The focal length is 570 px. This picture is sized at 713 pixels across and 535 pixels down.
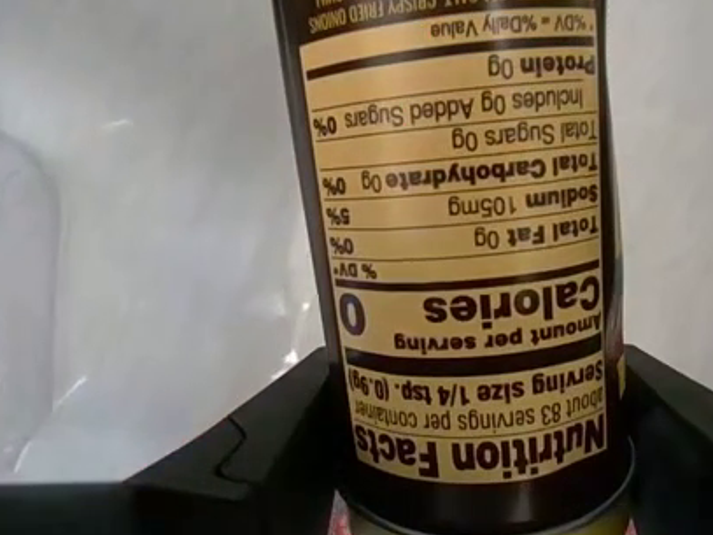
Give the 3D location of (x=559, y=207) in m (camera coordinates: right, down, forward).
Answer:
(0.025, -0.007, 0.067)

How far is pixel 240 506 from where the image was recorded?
5.7 cm

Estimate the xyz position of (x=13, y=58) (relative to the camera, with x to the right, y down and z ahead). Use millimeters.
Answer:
(-133, -81, 238)

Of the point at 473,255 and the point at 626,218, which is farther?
the point at 626,218

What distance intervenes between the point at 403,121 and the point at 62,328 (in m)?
0.26

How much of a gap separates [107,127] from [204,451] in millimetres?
216

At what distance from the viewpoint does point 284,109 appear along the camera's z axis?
0.826 ft

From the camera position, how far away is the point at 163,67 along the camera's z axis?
243 mm

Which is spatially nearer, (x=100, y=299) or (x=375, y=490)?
(x=375, y=490)

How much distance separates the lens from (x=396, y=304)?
71 millimetres

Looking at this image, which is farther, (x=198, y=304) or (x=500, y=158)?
(x=198, y=304)

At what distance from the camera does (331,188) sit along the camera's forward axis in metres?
0.07

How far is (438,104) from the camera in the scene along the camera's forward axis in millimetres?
64

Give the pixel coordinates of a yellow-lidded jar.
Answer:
(459, 258)

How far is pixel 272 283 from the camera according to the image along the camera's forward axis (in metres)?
0.28

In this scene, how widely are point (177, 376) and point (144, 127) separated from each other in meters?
0.12

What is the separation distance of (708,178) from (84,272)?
1.011 ft

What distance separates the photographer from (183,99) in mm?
247
